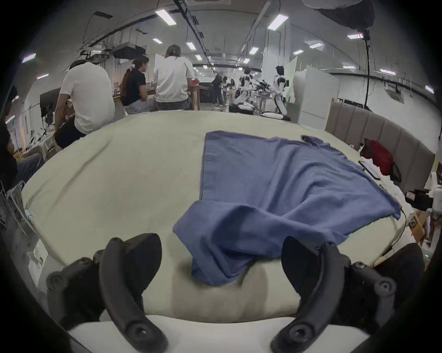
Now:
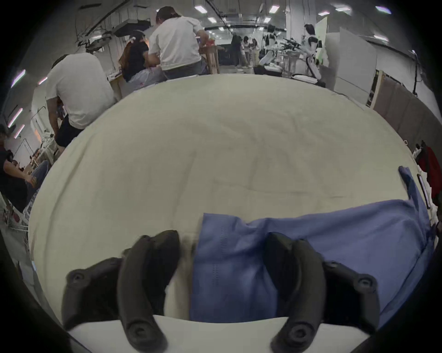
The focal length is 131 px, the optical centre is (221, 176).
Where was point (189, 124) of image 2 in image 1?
[187, 134]
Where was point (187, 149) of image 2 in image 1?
[189, 141]
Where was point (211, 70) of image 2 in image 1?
[193, 107]
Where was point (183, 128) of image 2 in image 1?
[184, 135]
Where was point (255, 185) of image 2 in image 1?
[217, 149]
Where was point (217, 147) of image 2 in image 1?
[202, 141]
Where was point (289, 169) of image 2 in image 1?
[232, 147]
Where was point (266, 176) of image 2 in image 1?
[222, 148]
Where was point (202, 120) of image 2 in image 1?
[193, 133]
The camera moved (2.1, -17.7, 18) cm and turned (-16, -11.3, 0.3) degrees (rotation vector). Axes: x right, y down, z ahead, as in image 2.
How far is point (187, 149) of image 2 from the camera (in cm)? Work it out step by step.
Match in image 1: (189, 141)
Lens distortion: small
Without the rotation = (189, 141) rotated by (16, 11.3, -0.3) degrees = (213, 99)
Disparity in y = 99 - 149 = -50 px
Pixels from centre = 99 - 176 = -77 px
Depth = (focal length × move down - pixels from centre × move ahead) / disparity = (131 × (-17.7) - (-77) × 18) / (-50) = (-2318.7 - (-1386)) / (-50) = -932.7 / (-50) = 18.7 cm
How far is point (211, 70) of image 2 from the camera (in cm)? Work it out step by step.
Match in image 1: (193, 107)
Lens distortion: too large to triangulate
Depth ≈ 120.6 cm
